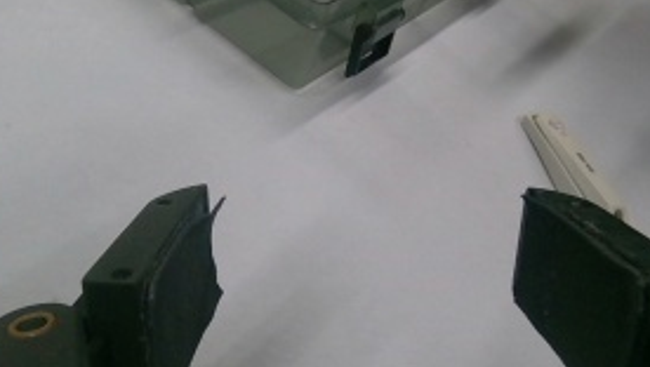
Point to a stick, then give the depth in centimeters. [568, 156], 21.2 cm
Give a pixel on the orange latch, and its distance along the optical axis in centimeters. No orange latch in view
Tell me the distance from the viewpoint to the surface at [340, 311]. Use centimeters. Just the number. 15.5
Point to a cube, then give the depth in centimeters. No cube in view
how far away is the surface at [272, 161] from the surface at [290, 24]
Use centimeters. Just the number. 5.1
